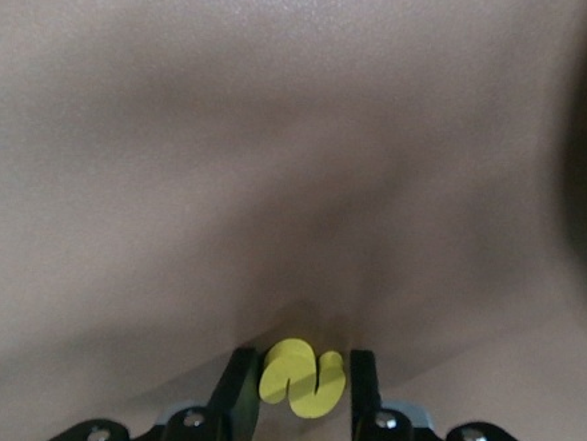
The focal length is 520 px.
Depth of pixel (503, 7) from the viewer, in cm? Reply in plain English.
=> I'd say 12.9 centimetres.
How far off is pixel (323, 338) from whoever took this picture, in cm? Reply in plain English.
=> Maybe 15.9 centimetres.
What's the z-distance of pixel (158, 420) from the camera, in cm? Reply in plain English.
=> It's 16.2 centimetres away.
